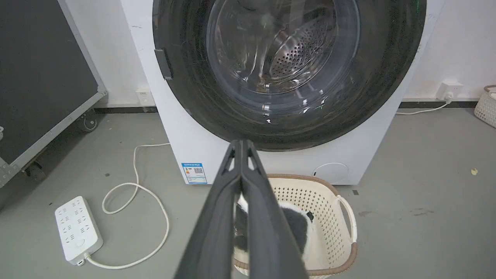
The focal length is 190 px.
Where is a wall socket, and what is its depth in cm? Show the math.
Pixel: (450, 86)
Edge pixels: (444, 100), (454, 80)
Size in the image = sqrt((454 - 444)^2 + (100 - 80)^2) = 22 px
Real size: about 11.3 cm
Depth = focal length * real size / size in the image = 190 * 11.3 / 22 = 97.6 cm
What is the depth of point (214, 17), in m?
0.372
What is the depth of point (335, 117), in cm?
43.4
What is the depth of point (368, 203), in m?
0.629
